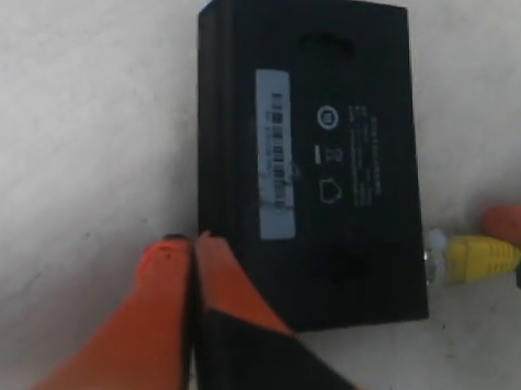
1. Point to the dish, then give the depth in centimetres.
I can't see the dish here.
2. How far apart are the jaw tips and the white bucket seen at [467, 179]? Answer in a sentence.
I don't see a white bucket.
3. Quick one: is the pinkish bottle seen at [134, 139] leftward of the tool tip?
I can't answer that: there isn't a pinkish bottle in the photo.
